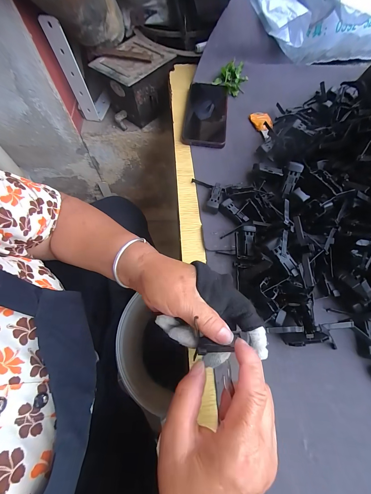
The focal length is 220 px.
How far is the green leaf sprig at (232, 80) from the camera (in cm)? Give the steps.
Edges: (242, 62), (226, 88)
Physical size: about 6.5 cm
Size in pixels = sqrt((242 - 226)^2 + (88 - 62)^2) = 31 px
Distance from the camera = focal length * physical size / size in pixels = 220 * 6.5 / 31 = 46.1 cm
